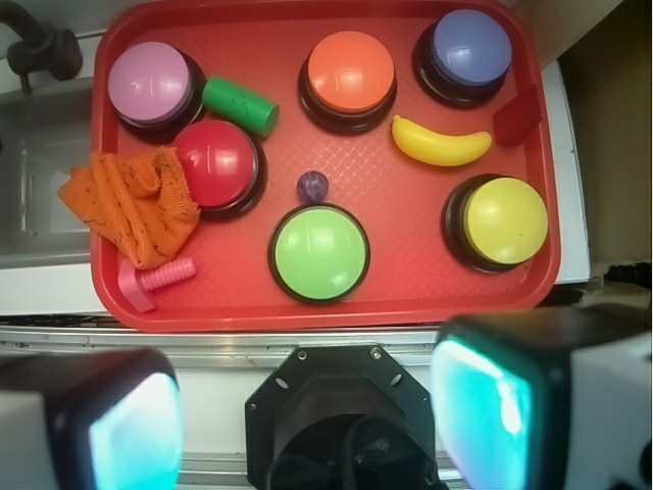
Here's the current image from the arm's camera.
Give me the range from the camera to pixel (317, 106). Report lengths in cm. About 28.1cm.
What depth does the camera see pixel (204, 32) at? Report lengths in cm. Estimated at 30.5cm.
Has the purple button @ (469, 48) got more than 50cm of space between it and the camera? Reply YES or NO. NO
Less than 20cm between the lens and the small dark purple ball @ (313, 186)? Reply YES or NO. NO
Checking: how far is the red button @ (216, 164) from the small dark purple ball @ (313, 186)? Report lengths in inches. About 3.1in, straight-line.
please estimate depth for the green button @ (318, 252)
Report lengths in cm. The camera is 26.6cm from the green button @ (318, 252).
